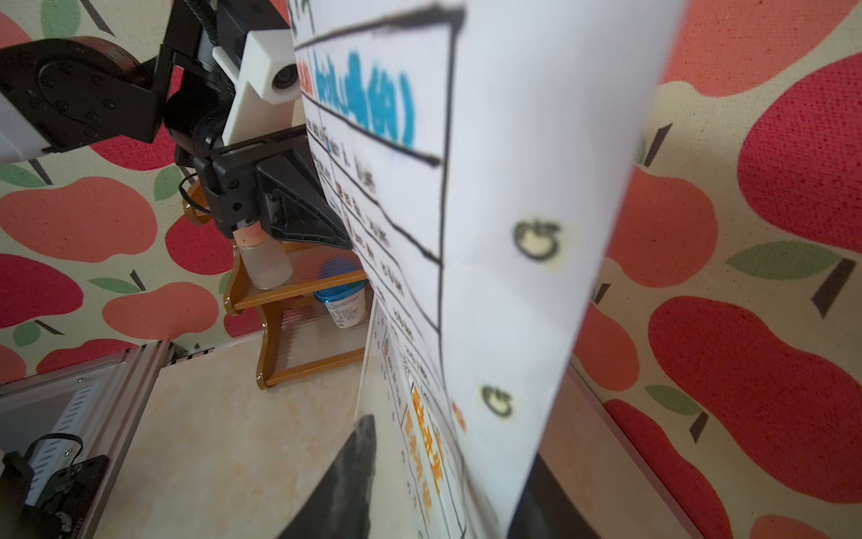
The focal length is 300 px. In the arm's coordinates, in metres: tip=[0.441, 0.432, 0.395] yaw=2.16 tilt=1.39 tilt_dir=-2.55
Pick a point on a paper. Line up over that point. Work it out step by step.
Paper: at (477, 107)
Where the gripper would land: (435, 432)
Gap right in the image ≈ 0.010 m
Gap up in the image ≈ 0.001 m
Image right, in the arm's axes = (cos(yaw), sin(yaw)) = (cos(2.16), sin(2.16)) = (-0.556, 0.831)
Image up, in the arm's axes = (-sin(yaw), cos(yaw)) = (-0.831, -0.556)
Move = gap right × image right + gap up × image up = 0.010 × (-0.556, 0.831) + 0.001 × (-0.831, -0.556) = (-0.006, 0.008) m
New position = tip + move = (0.441, 0.432) + (-0.006, 0.008) = (0.435, 0.440) m
Distance to move = √((-0.006)² + 0.008²) = 0.010 m
Lined up before moving (within 0.02 m)? 0.010 < 0.02, so yes
